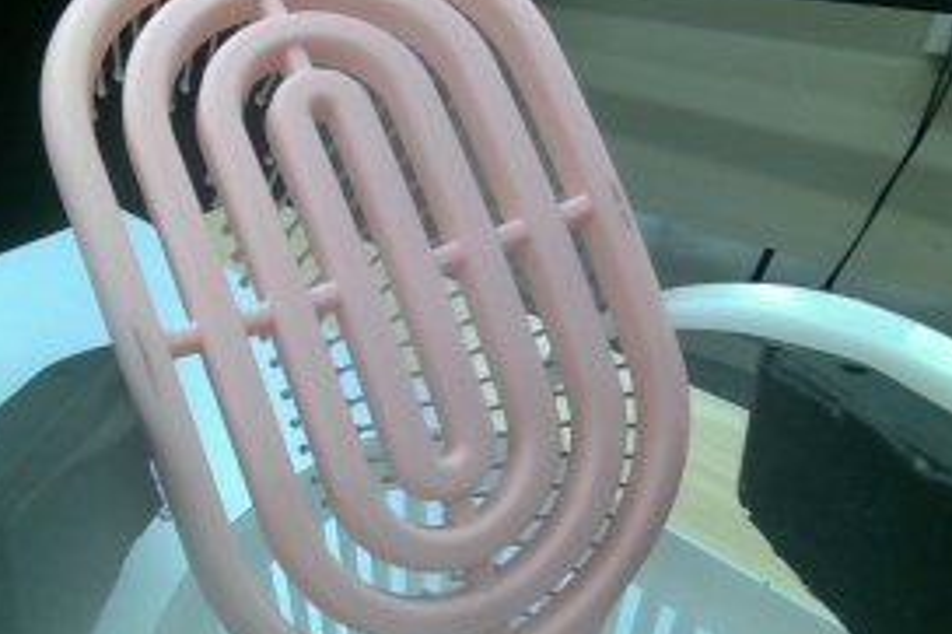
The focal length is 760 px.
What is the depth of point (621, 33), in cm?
131.3
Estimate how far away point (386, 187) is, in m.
0.08
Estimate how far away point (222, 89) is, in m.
0.08
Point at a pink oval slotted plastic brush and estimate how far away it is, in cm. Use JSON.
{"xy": [302, 36], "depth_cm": 8.0}
